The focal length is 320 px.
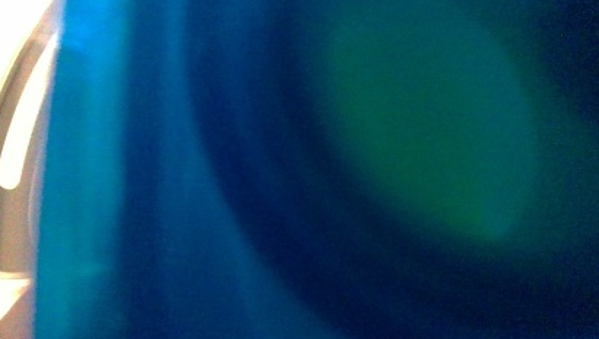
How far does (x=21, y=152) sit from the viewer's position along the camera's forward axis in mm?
177

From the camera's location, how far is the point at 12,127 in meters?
0.170

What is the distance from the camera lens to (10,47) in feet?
0.645

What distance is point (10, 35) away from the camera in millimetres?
198

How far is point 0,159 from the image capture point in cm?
16.5

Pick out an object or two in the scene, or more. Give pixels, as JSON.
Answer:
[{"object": "blue container", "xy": [207, 185]}]
